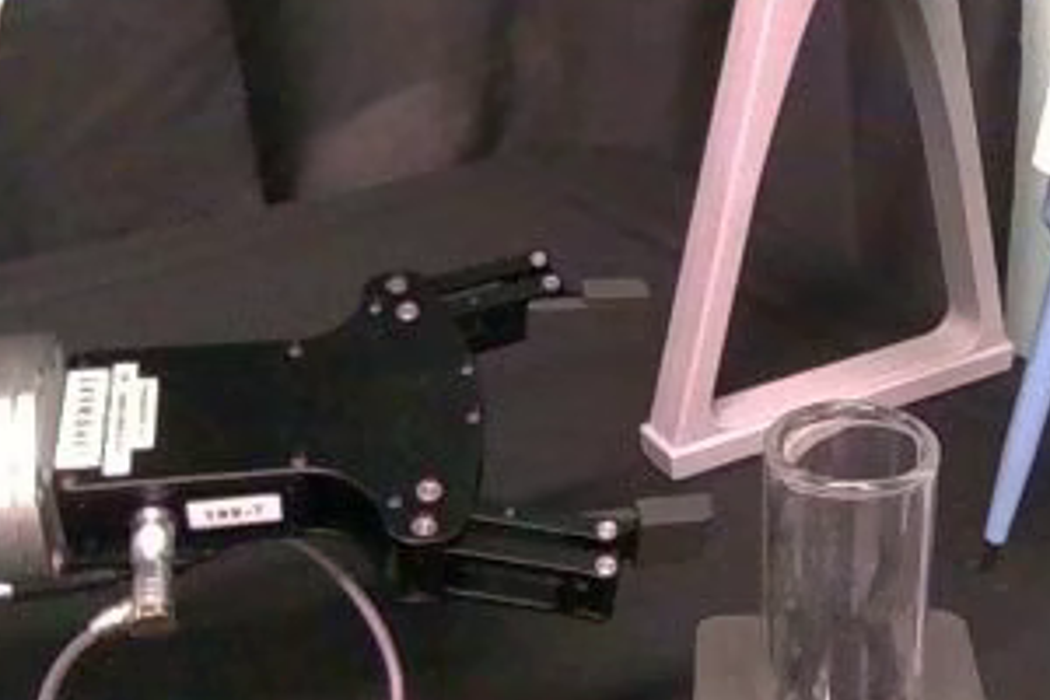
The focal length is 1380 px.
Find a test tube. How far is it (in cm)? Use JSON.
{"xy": [848, 463], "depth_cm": 14.7}
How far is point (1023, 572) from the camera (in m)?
0.466
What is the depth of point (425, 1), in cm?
76.8
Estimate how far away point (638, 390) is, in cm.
57.0
